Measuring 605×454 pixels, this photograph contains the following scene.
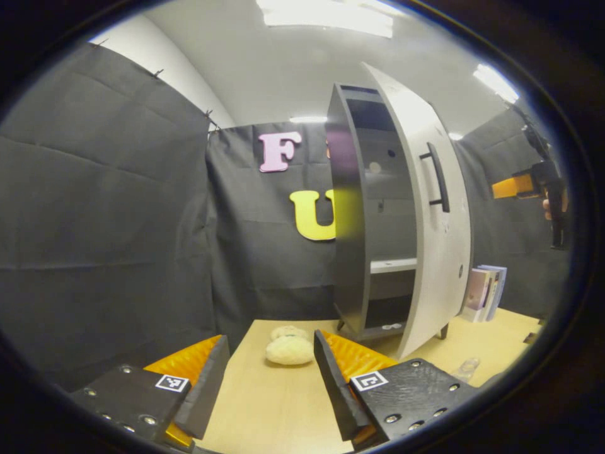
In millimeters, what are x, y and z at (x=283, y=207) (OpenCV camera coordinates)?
(-107, -128, 1130)

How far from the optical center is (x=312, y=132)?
4.152 feet

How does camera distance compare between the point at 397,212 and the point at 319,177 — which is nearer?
the point at 397,212

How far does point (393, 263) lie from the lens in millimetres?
553

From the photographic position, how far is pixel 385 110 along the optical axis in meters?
0.59

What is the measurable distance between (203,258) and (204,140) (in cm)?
86.6

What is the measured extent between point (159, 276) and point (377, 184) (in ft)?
3.31

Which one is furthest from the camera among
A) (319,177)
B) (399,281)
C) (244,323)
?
(319,177)

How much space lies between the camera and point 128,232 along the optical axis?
52.2 cm

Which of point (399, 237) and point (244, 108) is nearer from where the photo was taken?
point (399, 237)

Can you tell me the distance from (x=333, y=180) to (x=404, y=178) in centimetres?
33.9

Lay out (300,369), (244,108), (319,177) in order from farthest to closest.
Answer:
1. (244,108)
2. (319,177)
3. (300,369)

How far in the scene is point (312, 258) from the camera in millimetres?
1068

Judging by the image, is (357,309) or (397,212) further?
(397,212)

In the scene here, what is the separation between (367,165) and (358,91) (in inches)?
14.11

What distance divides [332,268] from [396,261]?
528 millimetres

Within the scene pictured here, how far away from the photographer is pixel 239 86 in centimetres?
187.7

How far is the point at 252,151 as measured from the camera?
1.21m

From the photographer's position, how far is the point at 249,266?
1028 mm

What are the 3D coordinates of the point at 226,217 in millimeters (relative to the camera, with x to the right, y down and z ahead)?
(-421, -59, 1062)

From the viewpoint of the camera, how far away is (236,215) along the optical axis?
42.24 inches

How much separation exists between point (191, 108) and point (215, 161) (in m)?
0.46

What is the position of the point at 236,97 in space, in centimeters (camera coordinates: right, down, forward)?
(-79.9, -202.4, 210.4)
